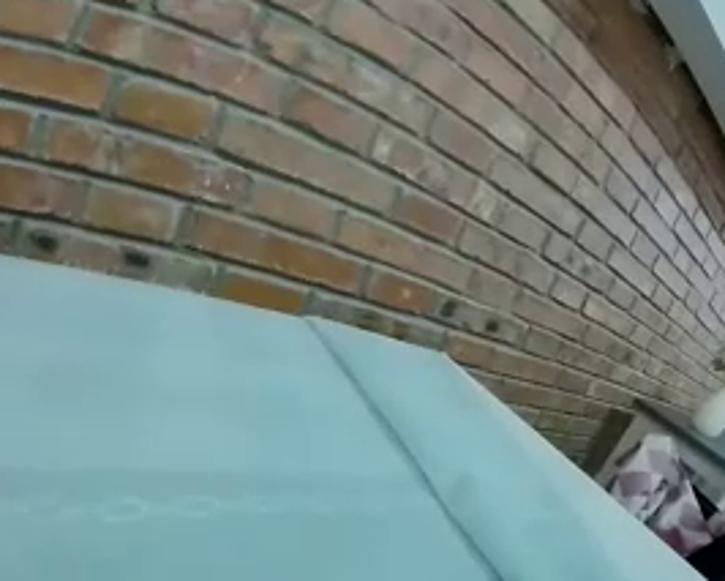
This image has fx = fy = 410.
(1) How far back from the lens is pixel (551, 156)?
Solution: 0.66 metres
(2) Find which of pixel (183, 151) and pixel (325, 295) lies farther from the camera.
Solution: pixel (325, 295)
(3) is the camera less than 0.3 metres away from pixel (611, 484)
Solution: no
